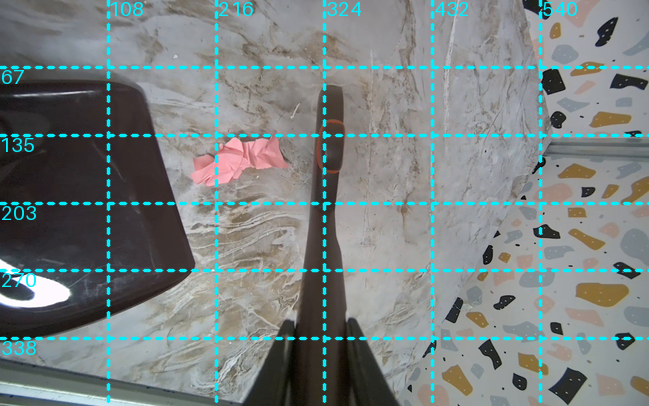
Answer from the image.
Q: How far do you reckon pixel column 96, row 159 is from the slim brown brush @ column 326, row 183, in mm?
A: 179 millimeters
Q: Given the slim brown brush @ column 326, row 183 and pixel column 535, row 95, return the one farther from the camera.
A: pixel column 535, row 95
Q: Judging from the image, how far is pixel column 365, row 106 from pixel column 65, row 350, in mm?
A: 373 millimeters
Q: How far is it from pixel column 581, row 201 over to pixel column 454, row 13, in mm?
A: 472 millimeters
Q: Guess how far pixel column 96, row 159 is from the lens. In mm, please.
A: 175 millimeters
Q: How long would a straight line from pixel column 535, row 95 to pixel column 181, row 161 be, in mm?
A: 627 millimeters
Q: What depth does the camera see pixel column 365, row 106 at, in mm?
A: 282 millimeters
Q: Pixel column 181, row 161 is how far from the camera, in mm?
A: 209 millimeters
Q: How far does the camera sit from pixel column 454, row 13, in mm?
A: 315 millimeters
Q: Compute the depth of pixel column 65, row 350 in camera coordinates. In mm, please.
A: 199 millimeters
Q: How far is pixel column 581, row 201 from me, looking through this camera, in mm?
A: 482 millimeters
